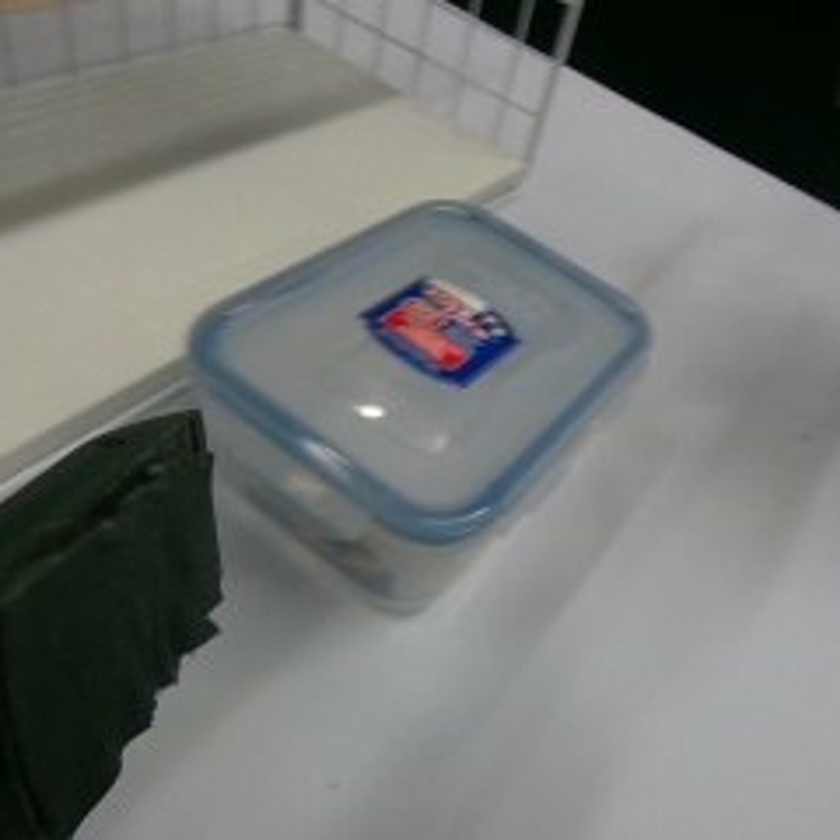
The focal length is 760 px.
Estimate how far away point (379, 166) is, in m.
0.336
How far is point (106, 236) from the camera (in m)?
0.257
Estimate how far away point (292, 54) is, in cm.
38.6
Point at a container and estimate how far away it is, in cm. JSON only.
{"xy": [411, 369], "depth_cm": 19.9}
